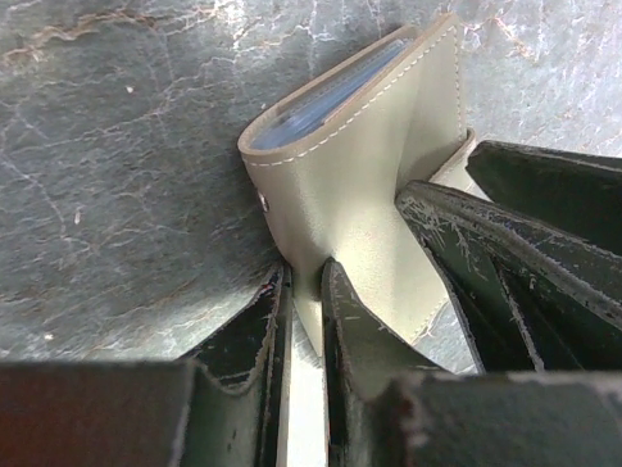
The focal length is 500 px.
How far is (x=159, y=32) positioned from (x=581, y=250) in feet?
0.327

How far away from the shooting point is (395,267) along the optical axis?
168 mm

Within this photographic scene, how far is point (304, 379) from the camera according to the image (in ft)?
0.245

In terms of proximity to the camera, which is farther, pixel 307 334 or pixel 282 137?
pixel 282 137

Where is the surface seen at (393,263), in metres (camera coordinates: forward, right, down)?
(0.166, 0.027, 0.010)

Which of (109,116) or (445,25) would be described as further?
(445,25)

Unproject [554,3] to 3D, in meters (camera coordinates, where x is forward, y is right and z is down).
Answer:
(0.216, 0.108, -0.102)

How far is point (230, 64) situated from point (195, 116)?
0.049 feet

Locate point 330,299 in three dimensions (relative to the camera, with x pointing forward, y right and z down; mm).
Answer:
(114, 4, 15)

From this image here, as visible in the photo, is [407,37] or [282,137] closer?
[282,137]

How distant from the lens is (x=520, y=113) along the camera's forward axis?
22.8 centimetres

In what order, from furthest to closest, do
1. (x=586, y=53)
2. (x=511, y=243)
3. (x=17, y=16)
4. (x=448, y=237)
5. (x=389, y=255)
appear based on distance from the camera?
(x=586, y=53) → (x=389, y=255) → (x=448, y=237) → (x=511, y=243) → (x=17, y=16)

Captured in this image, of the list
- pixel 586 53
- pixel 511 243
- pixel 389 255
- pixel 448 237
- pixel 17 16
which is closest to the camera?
pixel 17 16

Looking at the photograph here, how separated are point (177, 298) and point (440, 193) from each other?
0.251ft

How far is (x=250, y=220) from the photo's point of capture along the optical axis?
0.453ft

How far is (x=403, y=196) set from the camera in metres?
0.150

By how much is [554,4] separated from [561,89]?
0.159 ft

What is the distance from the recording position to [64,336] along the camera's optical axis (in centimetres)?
11.3

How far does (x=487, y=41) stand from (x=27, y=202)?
0.168 m

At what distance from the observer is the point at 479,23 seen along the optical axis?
7.13 inches

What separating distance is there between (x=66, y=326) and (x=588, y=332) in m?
0.110

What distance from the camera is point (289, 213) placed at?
12.5 cm

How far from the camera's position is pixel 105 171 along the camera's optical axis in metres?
0.106
